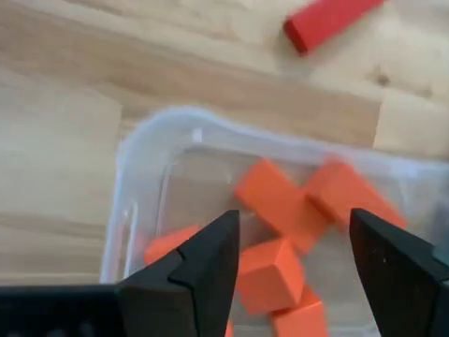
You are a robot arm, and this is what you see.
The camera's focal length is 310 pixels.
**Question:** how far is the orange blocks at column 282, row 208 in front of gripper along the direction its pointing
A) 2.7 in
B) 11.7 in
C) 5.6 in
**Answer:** A)

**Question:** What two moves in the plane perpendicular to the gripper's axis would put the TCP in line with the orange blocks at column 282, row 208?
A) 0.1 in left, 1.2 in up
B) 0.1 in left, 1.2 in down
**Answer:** B)

